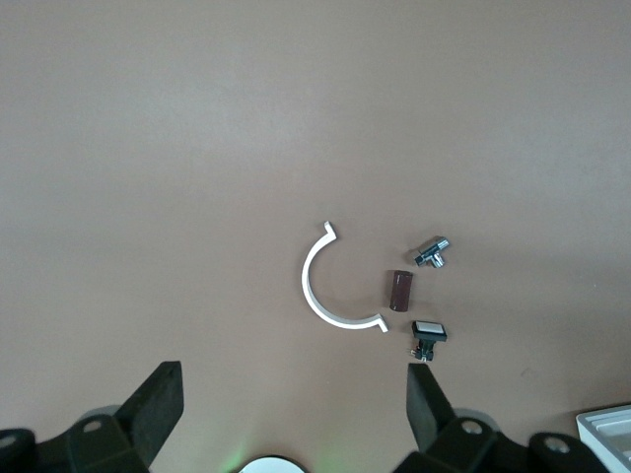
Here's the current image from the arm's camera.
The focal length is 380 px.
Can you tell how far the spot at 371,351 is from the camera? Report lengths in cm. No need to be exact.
65cm
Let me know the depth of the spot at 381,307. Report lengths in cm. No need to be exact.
63cm
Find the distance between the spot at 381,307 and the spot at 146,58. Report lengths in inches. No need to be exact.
21in
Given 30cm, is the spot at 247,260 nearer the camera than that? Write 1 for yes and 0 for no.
0
